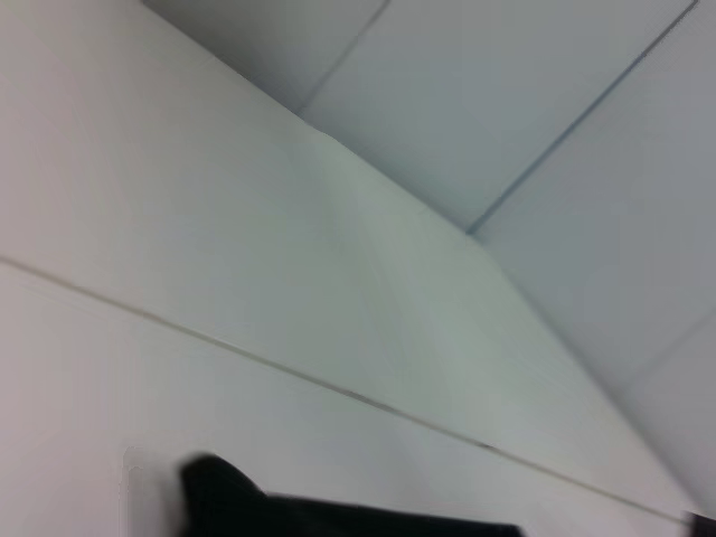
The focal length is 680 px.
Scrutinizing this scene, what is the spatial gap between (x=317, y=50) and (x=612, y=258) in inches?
20.67

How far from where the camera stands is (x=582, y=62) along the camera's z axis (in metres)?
1.096

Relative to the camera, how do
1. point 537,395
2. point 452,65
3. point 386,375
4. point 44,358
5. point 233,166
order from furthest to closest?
1. point 452,65
2. point 537,395
3. point 233,166
4. point 386,375
5. point 44,358

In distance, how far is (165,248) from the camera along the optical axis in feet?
1.257

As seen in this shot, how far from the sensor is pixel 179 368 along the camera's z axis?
31.2 cm

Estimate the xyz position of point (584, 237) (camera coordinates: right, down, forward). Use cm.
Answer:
(36.2, -5.3, 106.0)

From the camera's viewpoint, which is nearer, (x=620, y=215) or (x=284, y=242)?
(x=284, y=242)

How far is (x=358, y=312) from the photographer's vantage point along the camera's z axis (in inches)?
20.49

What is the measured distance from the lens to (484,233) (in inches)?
47.10

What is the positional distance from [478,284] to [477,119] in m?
0.322

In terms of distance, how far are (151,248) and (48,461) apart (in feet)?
0.543

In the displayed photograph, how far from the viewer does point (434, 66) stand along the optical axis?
1024mm

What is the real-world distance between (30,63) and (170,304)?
21.3 cm

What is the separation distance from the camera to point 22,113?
38.6 cm

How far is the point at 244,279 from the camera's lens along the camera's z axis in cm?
42.5

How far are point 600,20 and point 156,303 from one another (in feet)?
3.162

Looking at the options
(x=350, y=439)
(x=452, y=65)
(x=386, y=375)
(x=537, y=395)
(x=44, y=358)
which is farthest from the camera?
(x=452, y=65)

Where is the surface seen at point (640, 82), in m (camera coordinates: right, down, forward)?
(0.462, -0.303, 1.097)

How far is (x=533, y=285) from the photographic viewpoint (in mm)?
1091

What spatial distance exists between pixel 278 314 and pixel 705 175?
2.576 feet

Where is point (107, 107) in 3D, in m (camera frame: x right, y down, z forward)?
(-0.168, -0.114, 0.476)

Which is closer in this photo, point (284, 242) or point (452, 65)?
point (284, 242)
